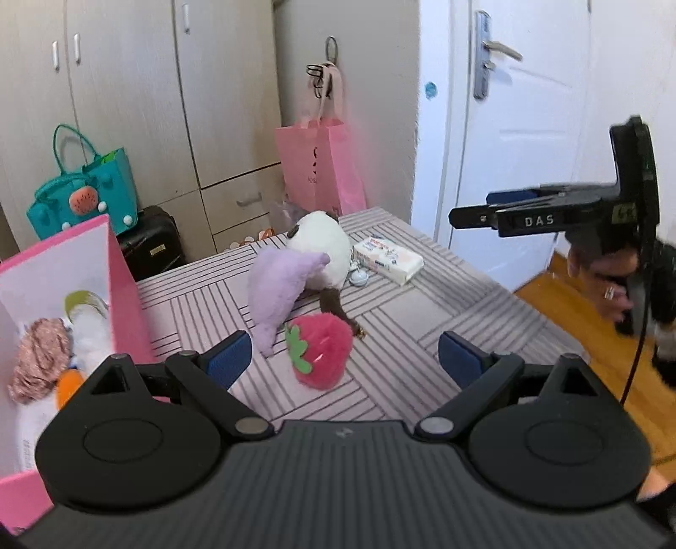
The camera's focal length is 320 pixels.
Which one's further back, the purple plush at (280, 286) or the white tissue pack at (388, 258)?
Answer:
The white tissue pack
Which one's further back, the striped table at (422, 304) or the teal bag at (84, 199)?
Answer:
The teal bag
Which one's further back, the point at (162, 197) or the white door at (520, 126)?
Answer:
The point at (162, 197)
